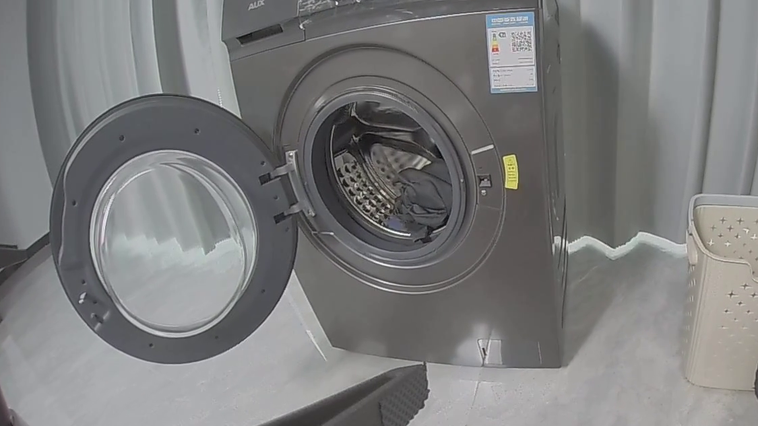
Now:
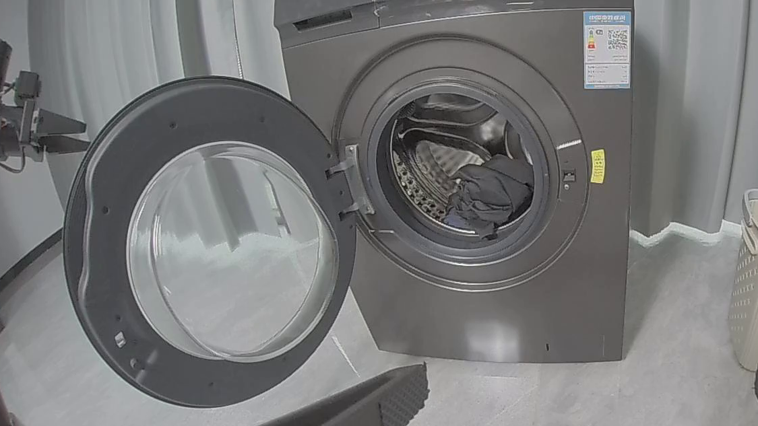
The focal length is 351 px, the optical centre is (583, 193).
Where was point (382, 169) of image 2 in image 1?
[319, 174]
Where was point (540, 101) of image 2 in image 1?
[452, 107]
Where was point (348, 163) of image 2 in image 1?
[288, 167]
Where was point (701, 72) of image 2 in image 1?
[663, 72]
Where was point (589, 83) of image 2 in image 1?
[495, 87]
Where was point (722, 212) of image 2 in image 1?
[690, 216]
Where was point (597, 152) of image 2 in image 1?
[509, 157]
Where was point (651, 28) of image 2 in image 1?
[609, 30]
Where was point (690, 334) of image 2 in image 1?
[639, 344]
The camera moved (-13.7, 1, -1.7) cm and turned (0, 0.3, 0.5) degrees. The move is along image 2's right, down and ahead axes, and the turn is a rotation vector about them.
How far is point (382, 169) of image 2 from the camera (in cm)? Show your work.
Match in image 1: (319, 174)
Lens distortion: too large to triangulate
Estimated depth ≈ 58.1 cm
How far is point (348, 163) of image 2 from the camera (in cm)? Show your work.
Match in image 1: (288, 167)
Lens distortion: too large to triangulate
Estimated depth ≈ 54.8 cm
